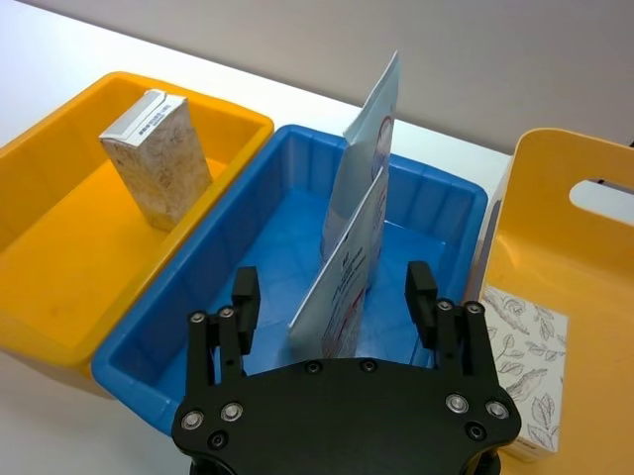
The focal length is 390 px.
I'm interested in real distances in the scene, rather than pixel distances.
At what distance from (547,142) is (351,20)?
0.233 metres

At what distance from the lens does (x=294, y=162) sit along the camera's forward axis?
36.9 centimetres

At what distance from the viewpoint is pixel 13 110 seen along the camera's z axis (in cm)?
45.6

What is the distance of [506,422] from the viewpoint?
0.352ft

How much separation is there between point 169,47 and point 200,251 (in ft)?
1.362

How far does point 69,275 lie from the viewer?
1.074ft

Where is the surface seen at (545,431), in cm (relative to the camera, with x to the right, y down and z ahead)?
(13.6, 11.8, 23.1)

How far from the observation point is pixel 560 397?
244 mm

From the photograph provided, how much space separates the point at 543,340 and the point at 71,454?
1.057 ft

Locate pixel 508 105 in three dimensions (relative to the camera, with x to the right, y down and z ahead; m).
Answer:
(0.186, -0.128, 0.379)

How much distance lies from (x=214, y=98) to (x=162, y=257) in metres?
0.174

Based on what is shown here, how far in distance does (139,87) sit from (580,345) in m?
0.452

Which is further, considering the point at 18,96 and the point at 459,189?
the point at 18,96

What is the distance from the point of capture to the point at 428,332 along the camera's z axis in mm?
150

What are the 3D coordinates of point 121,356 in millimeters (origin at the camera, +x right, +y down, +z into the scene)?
(-114, 70, 222)

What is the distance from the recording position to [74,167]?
37.6 cm

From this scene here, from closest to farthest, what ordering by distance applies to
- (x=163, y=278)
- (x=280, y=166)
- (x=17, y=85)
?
(x=163, y=278)
(x=280, y=166)
(x=17, y=85)

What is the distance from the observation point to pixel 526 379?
0.250 metres

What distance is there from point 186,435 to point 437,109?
1.339 ft

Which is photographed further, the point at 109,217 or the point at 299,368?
the point at 109,217

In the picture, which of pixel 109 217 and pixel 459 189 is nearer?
pixel 459 189

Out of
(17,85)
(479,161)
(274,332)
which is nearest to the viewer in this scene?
(274,332)

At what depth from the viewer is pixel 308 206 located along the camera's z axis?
37.9cm
